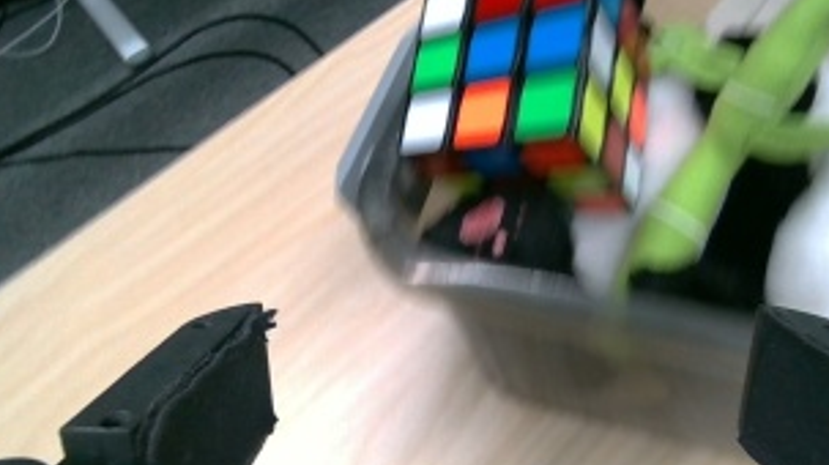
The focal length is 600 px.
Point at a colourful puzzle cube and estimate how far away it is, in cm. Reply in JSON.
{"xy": [529, 80], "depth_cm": 16.0}
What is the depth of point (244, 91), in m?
1.380
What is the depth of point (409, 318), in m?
0.302
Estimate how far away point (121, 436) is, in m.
0.063
